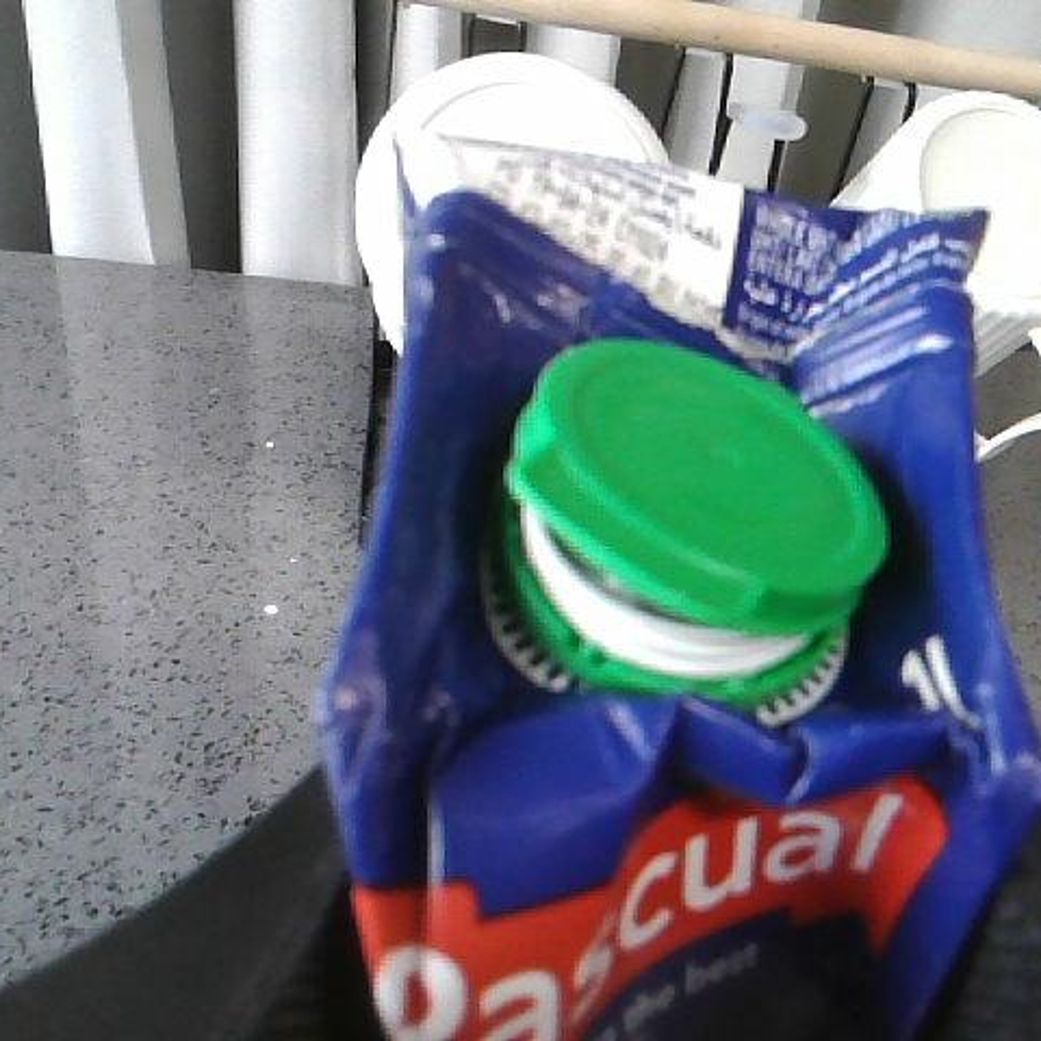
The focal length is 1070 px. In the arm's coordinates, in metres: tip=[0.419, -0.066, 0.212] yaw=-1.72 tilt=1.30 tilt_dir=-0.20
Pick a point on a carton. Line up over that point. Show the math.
Carton: at (675, 716)
Spot straight below the gripper: (671, 780)
Error right in the image ~ -0.008 m
Error up in the image ~ -0.027 m, ignoring height (the point only appears above the landing spot because of the viewpoint)
Image right, in the arm's axes = (cos(yaw), sin(yaw)) = (cos(-1.72), sin(-1.72)) = (-0.149, -0.989)
Image up, in the arm's axes = (-sin(yaw), cos(yaw)) = (0.989, -0.149)
Move = error right * image right + error up * image up = -0.008 * (-0.149, -0.989) + (-0.027) * (0.989, -0.149) = (-0.026, 0.012) m
New position = tip + move = (0.419, -0.066) + (-0.026, 0.012) = (0.393, -0.054) m
Length of the move = sqrt((-0.026)**2 + 0.012**2) = 0.029 m
Already lined up (within 0.02 m)? 0.029 >= 0.02, so no
